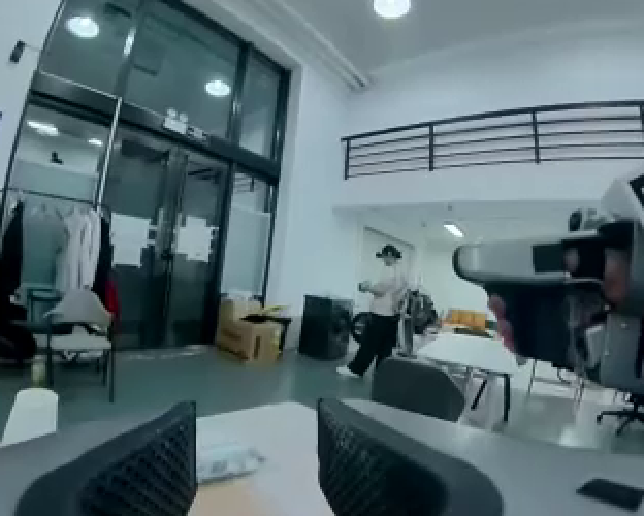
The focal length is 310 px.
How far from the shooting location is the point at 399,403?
145.7cm

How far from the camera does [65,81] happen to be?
86.52 inches

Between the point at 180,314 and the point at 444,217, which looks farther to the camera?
the point at 444,217

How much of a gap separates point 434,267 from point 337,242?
384.1 cm

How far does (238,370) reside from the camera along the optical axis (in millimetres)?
3343

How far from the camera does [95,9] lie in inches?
93.16

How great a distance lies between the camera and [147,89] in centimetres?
308.2

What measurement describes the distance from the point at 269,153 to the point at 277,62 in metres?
1.639

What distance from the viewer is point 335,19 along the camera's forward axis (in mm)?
4965

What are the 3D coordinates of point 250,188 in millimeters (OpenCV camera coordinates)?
(-1074, -1076, 4647)

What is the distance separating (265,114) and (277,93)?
1.758 ft

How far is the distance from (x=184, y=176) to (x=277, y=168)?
5.657 ft

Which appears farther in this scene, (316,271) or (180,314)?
(316,271)

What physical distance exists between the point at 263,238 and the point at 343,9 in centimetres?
431.7

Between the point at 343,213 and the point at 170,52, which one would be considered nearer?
the point at 170,52

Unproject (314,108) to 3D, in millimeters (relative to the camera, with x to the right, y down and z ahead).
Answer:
(-56, -2588, 5130)

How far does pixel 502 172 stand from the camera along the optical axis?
433.0cm

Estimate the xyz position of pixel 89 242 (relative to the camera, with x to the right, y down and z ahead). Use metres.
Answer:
(-1.975, -0.132, 2.205)

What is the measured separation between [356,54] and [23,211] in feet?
20.505

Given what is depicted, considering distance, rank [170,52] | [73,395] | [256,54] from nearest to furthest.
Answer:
1. [73,395]
2. [170,52]
3. [256,54]

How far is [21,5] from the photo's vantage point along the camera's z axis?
1530mm

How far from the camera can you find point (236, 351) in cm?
372.4

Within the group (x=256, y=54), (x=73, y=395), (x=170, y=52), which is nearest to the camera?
(x=73, y=395)
